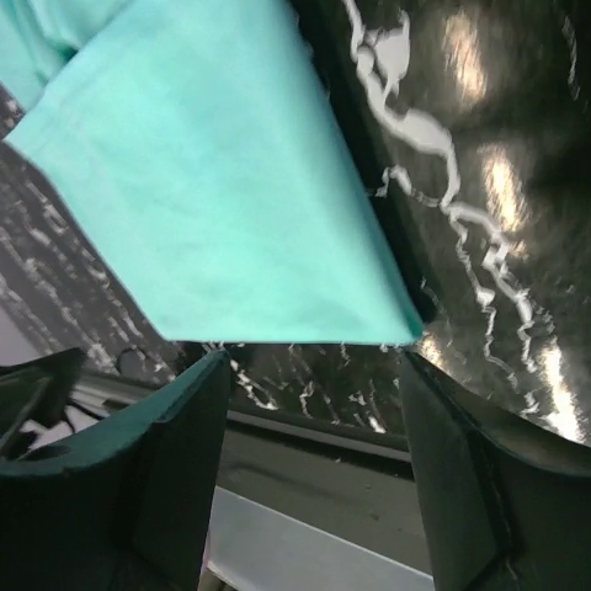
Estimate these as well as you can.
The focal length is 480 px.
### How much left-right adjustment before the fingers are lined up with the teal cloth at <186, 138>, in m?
Left by 0.059 metres.

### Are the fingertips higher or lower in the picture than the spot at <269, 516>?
Higher.

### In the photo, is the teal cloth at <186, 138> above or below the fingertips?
Above.

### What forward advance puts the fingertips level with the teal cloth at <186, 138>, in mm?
~118 millimetres.

